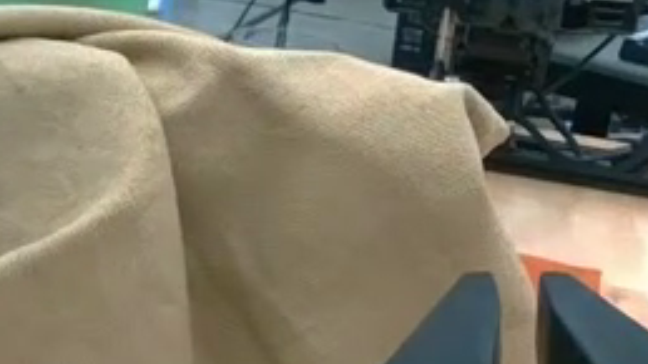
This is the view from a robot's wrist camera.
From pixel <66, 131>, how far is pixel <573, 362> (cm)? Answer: 15.9cm
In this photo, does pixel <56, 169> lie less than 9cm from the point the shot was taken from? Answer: no
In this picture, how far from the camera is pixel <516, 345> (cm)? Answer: 23.7cm
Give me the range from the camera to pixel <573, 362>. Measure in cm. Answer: 8.2cm
